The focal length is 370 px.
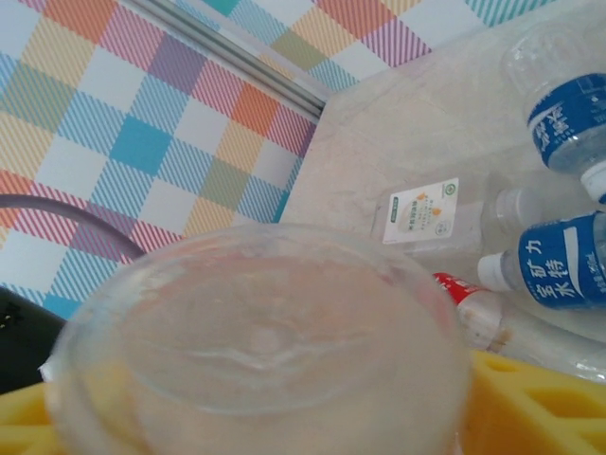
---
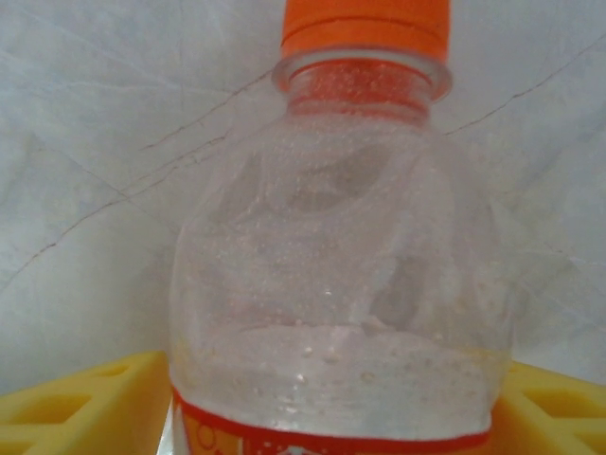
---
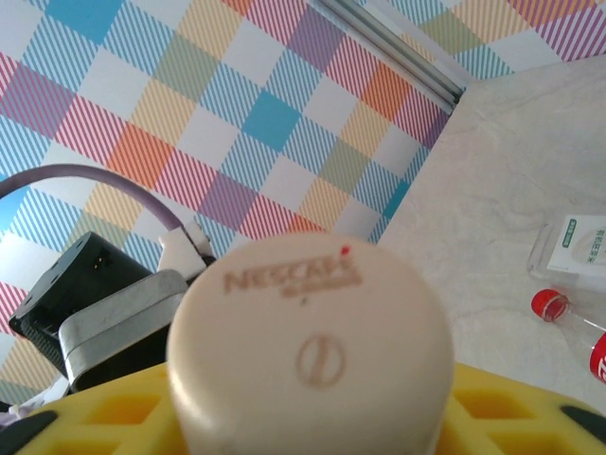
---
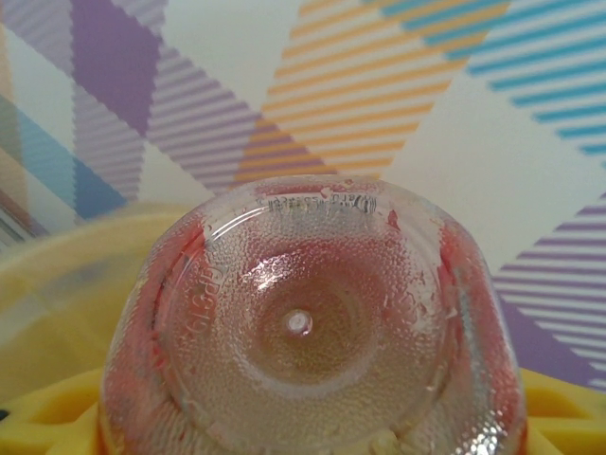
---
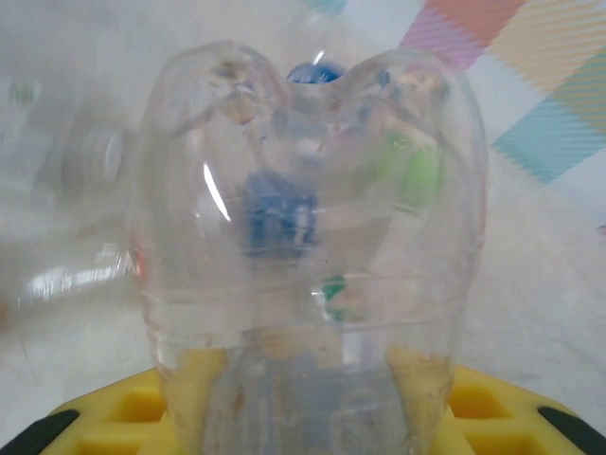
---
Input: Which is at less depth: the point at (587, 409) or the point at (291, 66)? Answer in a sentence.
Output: The point at (587, 409) is in front.
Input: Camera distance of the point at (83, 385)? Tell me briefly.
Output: 0.238 m.
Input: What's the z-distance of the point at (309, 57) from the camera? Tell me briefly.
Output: Looks like 0.444 m.
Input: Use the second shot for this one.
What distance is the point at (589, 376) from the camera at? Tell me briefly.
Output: Somewhere near 0.101 m.
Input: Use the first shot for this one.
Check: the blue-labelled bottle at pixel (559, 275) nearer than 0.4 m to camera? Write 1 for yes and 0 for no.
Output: 1
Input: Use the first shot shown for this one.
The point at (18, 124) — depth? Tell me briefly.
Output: 0.600 m or so.
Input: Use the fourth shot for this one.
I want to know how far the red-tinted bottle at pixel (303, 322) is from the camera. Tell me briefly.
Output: About 0.079 m from the camera.
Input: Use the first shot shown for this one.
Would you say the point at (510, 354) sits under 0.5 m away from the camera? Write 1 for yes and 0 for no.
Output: 1
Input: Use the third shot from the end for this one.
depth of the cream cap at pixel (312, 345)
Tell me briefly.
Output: 0.054 m or so.
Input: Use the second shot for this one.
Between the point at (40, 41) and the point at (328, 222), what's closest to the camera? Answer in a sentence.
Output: The point at (328, 222) is nearer.
